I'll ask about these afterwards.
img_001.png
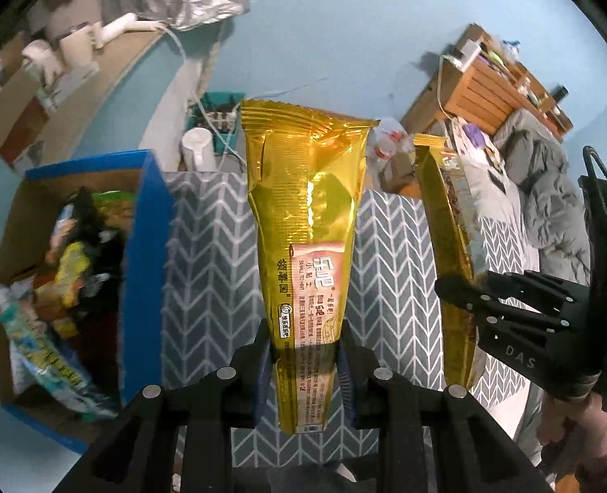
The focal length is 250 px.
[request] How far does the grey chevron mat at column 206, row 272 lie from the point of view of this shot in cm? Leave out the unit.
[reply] 29
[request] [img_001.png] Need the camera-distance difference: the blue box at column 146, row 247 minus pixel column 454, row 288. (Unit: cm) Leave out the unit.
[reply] 6
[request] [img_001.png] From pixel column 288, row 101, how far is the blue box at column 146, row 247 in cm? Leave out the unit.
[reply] 133
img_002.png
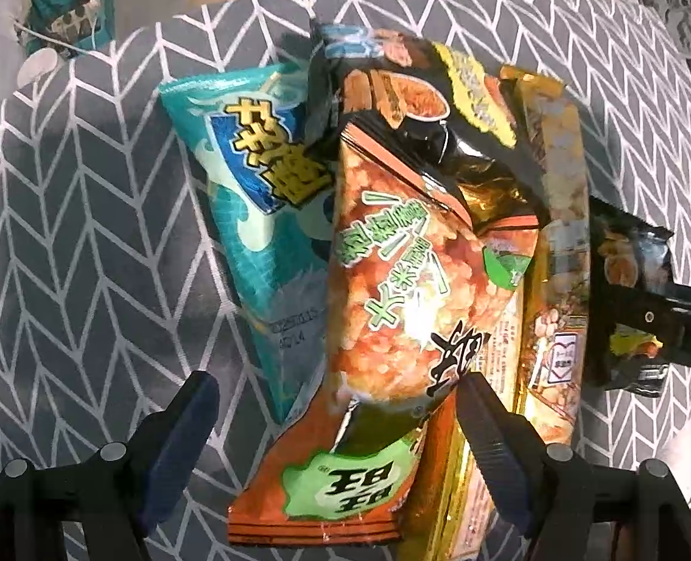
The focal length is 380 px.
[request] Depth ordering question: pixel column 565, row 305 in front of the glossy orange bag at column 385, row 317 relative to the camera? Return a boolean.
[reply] False
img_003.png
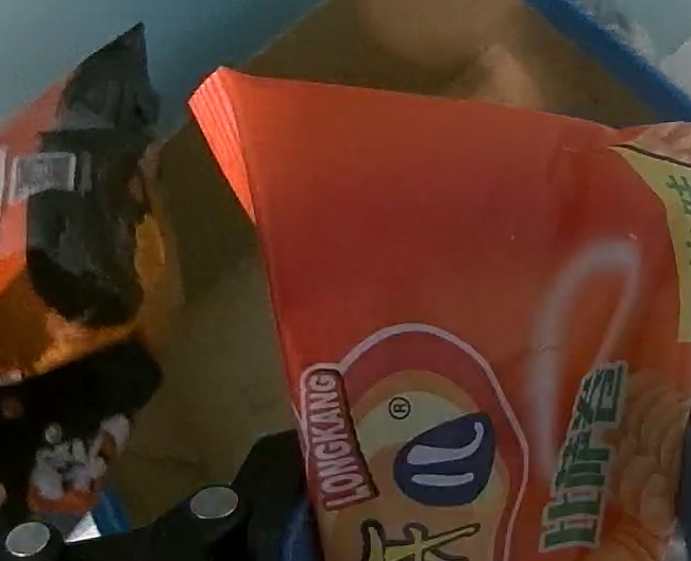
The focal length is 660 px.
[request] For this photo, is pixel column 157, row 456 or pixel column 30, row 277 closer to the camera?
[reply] pixel column 30, row 277
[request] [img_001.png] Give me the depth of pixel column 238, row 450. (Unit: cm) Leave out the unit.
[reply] 22
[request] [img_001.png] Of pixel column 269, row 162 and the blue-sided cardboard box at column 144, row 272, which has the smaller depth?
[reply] pixel column 269, row 162
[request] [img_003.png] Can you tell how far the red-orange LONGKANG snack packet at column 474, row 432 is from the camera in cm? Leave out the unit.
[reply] 10
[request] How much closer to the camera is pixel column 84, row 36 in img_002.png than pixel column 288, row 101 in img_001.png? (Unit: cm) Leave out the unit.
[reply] 59
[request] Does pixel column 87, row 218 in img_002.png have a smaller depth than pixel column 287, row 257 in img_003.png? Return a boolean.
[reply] False
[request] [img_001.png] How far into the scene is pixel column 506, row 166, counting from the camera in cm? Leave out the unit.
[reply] 100
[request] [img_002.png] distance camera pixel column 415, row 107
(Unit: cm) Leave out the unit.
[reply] 11
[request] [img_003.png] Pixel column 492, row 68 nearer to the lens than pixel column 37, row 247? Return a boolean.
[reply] False
